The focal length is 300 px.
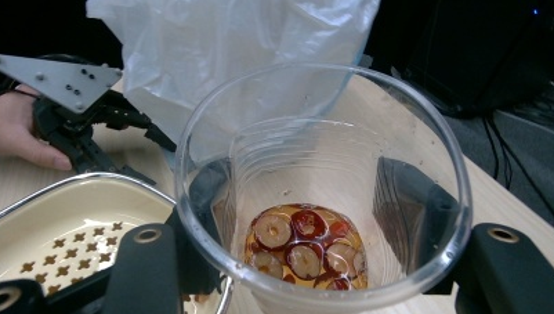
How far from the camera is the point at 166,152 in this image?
0.394 metres

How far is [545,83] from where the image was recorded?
5.367 feet

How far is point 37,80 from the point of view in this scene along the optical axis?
0.247 meters

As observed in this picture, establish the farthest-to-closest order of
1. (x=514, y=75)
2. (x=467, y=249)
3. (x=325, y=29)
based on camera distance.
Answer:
(x=514, y=75) > (x=325, y=29) > (x=467, y=249)

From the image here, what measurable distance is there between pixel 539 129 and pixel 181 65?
1.956 metres

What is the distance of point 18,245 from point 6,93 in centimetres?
20.8

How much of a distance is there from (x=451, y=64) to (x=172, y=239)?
1758 mm

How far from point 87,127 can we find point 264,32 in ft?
0.700

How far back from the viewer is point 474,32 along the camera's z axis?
4.423ft

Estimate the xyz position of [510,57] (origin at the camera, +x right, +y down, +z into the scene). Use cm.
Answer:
(102.2, -43.6, 129.8)

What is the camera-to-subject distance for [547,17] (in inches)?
46.38

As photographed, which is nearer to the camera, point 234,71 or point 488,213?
point 234,71

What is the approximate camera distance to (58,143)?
295 millimetres

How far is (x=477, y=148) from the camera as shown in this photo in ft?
4.577

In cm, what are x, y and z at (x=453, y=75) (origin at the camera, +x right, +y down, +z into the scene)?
(89.7, -41.4, 151.0)

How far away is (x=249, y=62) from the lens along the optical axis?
0.246m

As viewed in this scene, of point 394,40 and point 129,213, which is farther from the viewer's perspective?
point 394,40

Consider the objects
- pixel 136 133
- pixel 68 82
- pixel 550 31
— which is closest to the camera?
pixel 68 82

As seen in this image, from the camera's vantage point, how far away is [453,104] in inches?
61.91

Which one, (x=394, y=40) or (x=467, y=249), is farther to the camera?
(x=394, y=40)

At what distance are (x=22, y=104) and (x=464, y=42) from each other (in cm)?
165.2

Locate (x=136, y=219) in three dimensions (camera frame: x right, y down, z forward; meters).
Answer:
(-0.095, 0.042, 0.202)

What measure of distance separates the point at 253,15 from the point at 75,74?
17.0 cm
